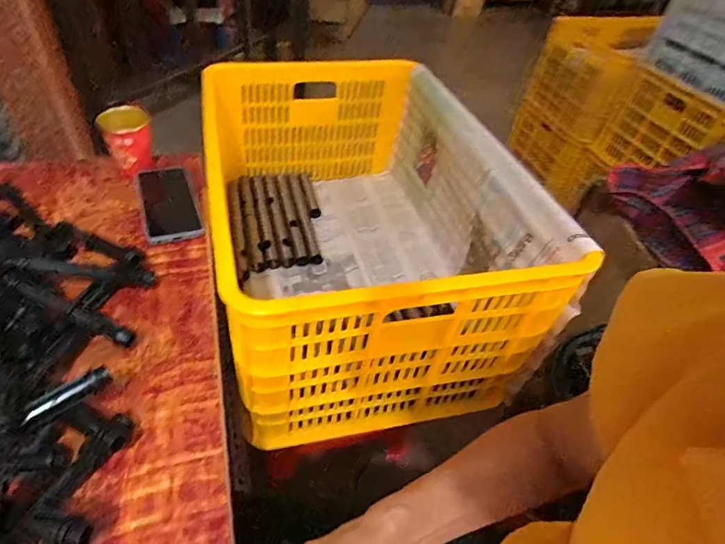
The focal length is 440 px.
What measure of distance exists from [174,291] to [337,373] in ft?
0.735

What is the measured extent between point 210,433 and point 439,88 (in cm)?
69.4

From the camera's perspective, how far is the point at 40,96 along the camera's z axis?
1.374 m

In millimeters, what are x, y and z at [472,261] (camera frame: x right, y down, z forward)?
(180, -17, 756)

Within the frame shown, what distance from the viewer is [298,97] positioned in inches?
34.53

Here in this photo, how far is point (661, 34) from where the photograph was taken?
1.233 m

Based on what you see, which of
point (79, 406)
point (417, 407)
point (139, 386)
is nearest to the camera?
point (79, 406)

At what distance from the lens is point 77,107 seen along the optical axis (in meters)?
1.500

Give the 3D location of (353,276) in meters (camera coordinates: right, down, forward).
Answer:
(-0.019, 0.008, 0.797)

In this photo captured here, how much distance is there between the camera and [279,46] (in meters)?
2.222

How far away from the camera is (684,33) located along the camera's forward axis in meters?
1.198

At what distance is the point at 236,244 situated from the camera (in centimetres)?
78.4

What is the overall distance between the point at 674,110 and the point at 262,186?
1.226 m

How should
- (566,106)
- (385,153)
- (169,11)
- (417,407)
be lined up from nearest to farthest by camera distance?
(417,407)
(385,153)
(566,106)
(169,11)

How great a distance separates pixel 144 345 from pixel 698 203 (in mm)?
951

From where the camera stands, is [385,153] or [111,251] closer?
[111,251]

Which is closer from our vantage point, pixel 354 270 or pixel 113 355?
pixel 113 355

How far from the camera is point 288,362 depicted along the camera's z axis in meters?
0.492

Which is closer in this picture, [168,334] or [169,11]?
[168,334]

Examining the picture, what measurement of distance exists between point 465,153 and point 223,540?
2.059ft

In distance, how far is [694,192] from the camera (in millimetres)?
844

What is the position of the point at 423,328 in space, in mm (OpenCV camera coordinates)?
(69, 65, 518)

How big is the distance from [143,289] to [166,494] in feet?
0.787
